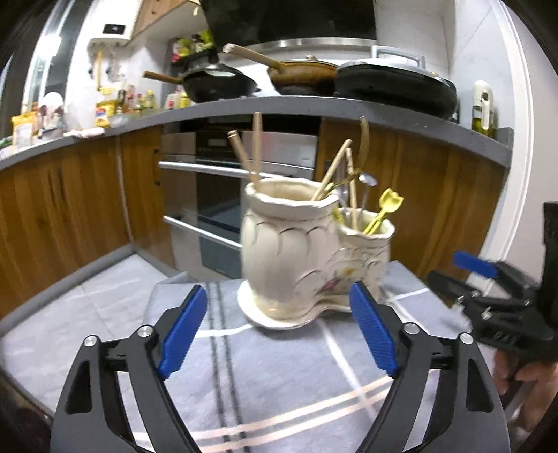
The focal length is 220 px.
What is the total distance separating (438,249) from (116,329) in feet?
3.76

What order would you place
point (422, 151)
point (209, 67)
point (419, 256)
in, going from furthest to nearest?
point (209, 67) > point (419, 256) > point (422, 151)

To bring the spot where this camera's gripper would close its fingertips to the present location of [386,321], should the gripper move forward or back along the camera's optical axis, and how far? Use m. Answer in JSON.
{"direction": "back", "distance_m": 0.057}

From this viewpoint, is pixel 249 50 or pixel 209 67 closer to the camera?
pixel 249 50

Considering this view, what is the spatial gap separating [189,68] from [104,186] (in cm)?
95.3

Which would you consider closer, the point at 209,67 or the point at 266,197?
the point at 266,197

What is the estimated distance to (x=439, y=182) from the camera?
13.42 inches

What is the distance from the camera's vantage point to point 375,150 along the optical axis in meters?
0.39

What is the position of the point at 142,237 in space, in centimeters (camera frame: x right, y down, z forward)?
(-74.0, 3.7, 99.7)

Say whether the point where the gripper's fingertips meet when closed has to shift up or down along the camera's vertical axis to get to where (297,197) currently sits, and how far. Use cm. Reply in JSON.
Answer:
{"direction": "up", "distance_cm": 6.9}

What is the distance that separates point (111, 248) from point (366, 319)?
1.35m

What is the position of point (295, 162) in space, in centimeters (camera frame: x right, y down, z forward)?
(3.8, -15.6, 47.9)

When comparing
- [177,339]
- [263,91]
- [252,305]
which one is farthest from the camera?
[263,91]

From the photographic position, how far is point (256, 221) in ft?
0.59

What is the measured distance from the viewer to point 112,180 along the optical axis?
0.88 meters

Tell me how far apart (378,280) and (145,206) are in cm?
99.6

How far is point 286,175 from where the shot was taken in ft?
1.64

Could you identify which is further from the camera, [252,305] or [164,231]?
[164,231]

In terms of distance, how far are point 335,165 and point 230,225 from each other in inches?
19.42

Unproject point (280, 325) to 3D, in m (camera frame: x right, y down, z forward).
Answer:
(0.001, 0.100, 0.210)

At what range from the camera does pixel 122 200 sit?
3.196 ft

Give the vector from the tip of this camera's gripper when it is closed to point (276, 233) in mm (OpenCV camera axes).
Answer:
(-2, -32, 41)

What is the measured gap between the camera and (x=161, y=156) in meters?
0.70

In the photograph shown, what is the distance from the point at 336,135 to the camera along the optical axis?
16.32 inches

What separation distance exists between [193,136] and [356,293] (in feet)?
2.19

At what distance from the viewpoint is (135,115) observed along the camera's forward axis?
0.97 m

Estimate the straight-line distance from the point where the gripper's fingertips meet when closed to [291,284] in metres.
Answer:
0.06
